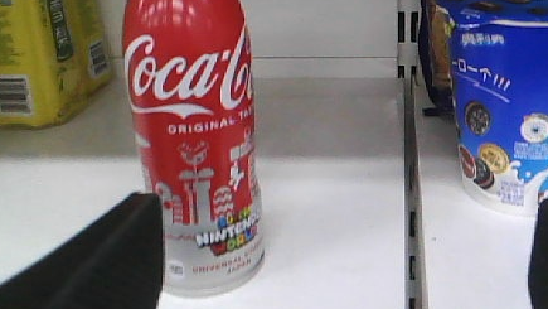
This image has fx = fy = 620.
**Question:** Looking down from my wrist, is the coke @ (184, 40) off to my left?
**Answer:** yes

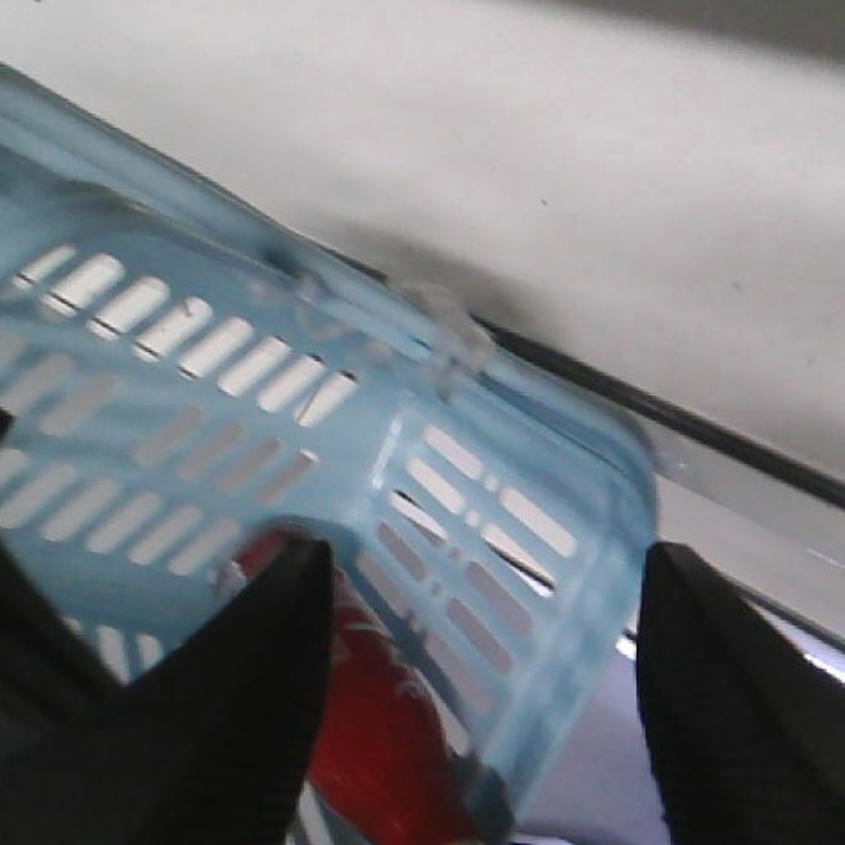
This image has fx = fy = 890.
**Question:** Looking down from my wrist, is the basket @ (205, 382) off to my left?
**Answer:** yes

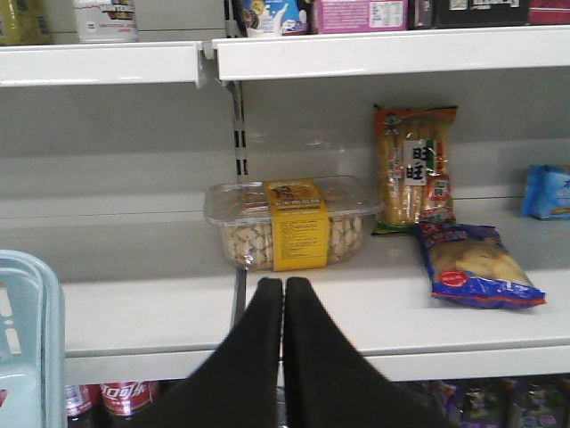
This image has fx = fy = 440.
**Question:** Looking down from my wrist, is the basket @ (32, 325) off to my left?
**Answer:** yes

